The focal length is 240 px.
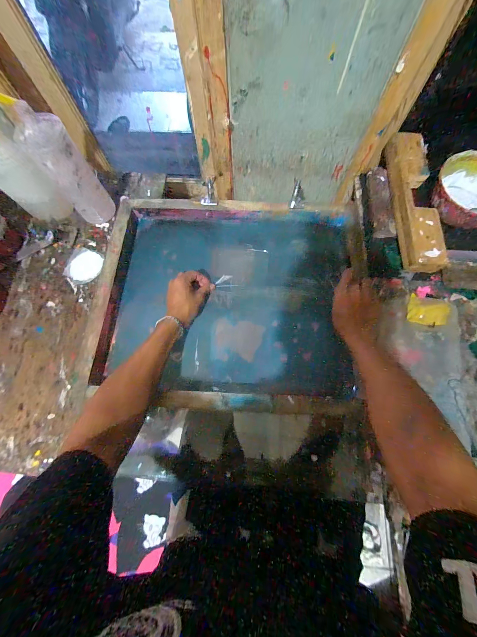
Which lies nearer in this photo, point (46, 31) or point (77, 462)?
point (77, 462)

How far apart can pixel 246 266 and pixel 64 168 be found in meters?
0.404

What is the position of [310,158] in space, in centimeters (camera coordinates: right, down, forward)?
(17.7, -39.4, 59.8)

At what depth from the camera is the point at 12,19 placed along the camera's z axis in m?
0.470

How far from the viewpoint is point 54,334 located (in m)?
0.523

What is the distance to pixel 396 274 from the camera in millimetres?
544

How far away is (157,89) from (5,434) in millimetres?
2569

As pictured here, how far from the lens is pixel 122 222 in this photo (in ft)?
1.841

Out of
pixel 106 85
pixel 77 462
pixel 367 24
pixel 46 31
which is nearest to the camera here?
pixel 77 462

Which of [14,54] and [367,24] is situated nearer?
[367,24]

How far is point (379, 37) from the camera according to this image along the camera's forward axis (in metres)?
0.397

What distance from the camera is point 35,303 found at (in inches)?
21.61

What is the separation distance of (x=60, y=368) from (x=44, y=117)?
0.456 metres

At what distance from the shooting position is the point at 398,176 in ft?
1.810

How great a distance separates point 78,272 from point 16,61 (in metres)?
0.454

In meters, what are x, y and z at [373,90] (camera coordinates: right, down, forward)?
(0.257, -0.434, 0.462)

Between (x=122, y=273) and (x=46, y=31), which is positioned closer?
(x=122, y=273)

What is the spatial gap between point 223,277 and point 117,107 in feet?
6.877

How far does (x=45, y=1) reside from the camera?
1.308 m

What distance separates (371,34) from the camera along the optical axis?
393 millimetres

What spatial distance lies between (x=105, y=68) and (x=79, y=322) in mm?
2115

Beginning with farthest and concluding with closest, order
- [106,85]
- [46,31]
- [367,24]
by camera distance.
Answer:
[106,85]
[46,31]
[367,24]

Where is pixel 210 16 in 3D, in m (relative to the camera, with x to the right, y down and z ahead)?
(-0.046, -0.488, 0.393)
